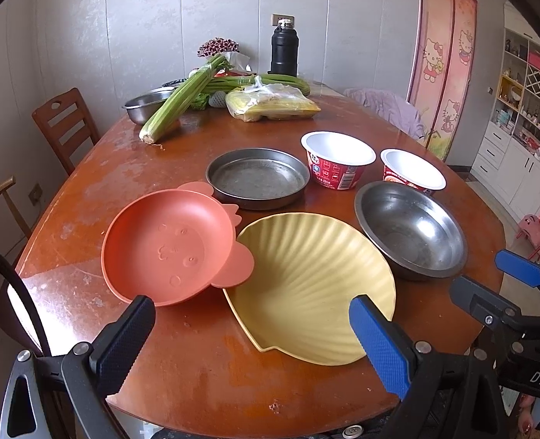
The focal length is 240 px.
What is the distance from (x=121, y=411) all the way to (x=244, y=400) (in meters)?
0.099

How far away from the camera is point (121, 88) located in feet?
3.070

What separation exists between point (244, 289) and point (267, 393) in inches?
3.44

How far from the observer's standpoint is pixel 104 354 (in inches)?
2.21

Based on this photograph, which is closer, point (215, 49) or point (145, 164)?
point (145, 164)

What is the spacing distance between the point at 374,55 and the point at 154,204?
1.612 meters

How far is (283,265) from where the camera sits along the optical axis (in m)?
0.218

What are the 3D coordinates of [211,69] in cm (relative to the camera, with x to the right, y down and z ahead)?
(-15.2, -41.5, 54.2)

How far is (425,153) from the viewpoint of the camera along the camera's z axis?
1.596 feet

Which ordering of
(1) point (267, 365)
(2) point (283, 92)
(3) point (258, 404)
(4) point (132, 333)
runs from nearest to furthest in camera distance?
(4) point (132, 333), (3) point (258, 404), (1) point (267, 365), (2) point (283, 92)

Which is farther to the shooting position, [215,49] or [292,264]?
[215,49]

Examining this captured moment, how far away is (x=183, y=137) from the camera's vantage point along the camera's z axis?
1.472 feet

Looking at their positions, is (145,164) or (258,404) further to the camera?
(145,164)

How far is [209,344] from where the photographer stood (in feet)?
0.535

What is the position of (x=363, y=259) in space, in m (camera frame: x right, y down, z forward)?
(0.088, 0.037, 0.208)

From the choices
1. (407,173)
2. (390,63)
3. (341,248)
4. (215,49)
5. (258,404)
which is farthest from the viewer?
(390,63)

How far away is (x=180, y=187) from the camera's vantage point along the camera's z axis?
26.7 centimetres

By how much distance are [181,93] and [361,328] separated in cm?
54.3

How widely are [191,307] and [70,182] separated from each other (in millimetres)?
376

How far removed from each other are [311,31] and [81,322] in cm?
149.2

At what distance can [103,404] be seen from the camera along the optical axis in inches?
1.45

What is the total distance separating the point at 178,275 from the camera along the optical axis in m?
0.203

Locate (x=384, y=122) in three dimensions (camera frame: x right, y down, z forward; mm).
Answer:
(353, -296, 624)
